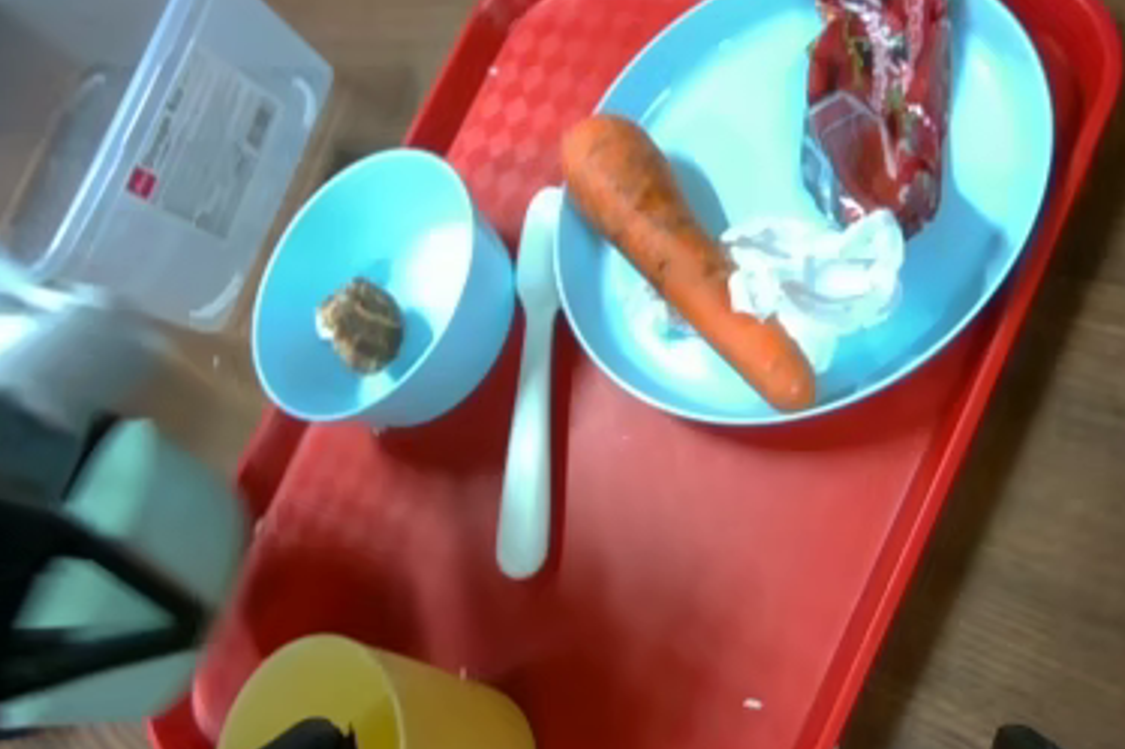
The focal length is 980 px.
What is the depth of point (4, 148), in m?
0.652
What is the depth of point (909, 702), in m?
0.292
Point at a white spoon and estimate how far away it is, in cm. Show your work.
Location: (521, 431)
Edges: (521, 579), (540, 194)
Apparent size = sqrt((540 - 521)**2 + (579 - 194)**2) = 385 px
Physical size ~ 15.4 cm
Depth = focal length * physical size / apparent size = 980 * 15.4 / 385 = 39.2 cm
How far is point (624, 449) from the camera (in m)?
0.365
